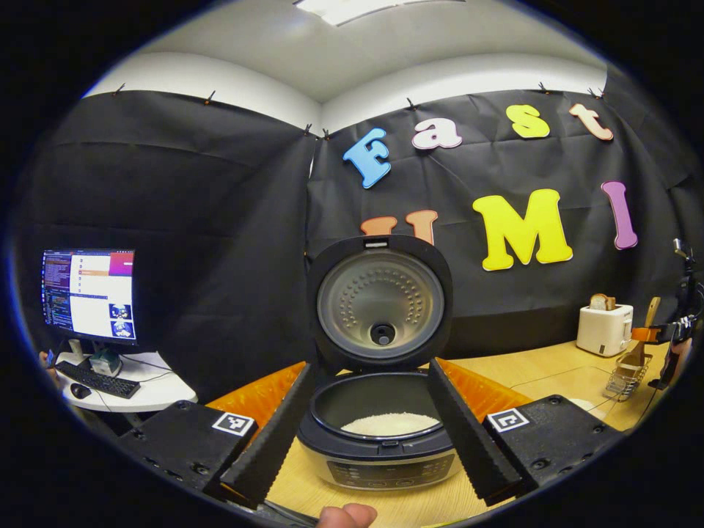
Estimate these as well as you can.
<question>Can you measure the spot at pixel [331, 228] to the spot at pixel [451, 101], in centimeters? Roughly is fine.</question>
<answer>Around 94 cm, point to point.</answer>
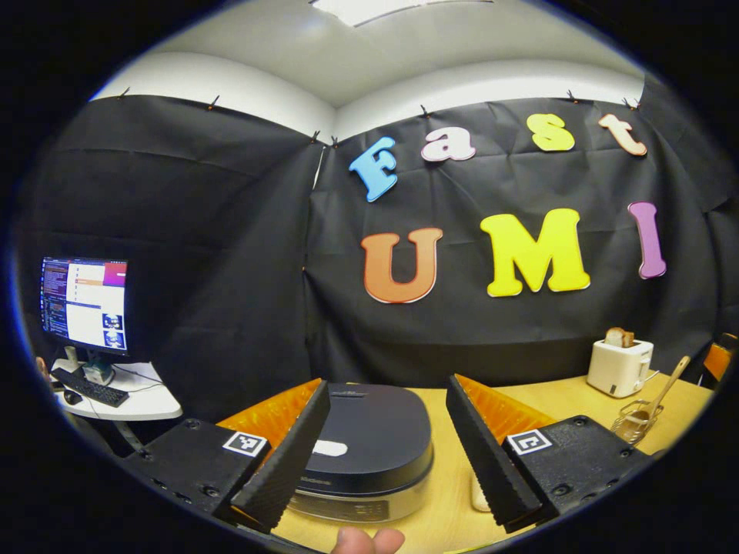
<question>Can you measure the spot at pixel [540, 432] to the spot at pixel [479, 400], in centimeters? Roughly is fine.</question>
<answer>Around 5 cm, point to point.</answer>
